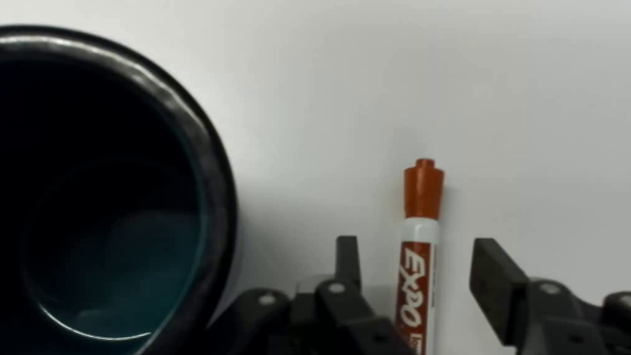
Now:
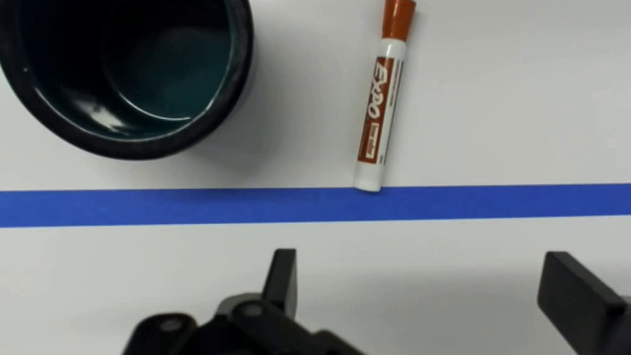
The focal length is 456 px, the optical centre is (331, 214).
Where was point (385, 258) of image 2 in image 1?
out of view
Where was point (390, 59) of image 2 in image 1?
[424, 245]
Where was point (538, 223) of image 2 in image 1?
out of view
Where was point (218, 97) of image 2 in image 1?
[174, 319]
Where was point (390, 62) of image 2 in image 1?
[425, 248]
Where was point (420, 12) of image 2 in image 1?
[450, 186]
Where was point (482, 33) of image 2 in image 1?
[529, 207]
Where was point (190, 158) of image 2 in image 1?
out of view
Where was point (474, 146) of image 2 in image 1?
hidden
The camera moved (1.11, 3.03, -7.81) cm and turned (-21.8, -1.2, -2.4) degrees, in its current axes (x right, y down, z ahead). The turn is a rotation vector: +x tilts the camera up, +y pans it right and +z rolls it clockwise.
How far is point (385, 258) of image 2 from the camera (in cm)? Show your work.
Same point in image 1: out of view, so can't triangulate
Depth ≈ 31.9 cm
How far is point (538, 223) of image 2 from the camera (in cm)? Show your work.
Same point in image 1: out of view, so can't triangulate
Depth ≈ 32.4 cm
